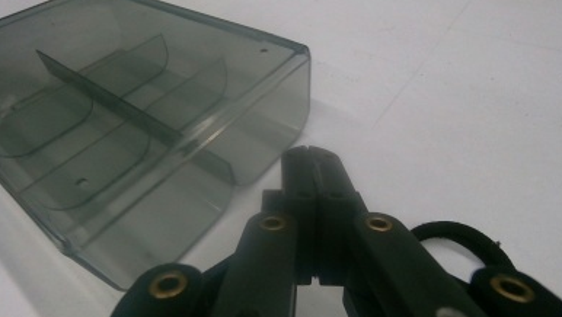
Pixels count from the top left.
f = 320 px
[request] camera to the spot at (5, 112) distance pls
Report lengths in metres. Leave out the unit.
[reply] 0.205
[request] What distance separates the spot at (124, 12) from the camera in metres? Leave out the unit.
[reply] 0.225
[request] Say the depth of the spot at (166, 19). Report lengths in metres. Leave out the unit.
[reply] 0.200
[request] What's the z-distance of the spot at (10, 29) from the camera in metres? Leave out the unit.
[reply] 0.195
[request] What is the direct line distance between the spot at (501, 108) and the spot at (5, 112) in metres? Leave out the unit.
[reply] 0.307
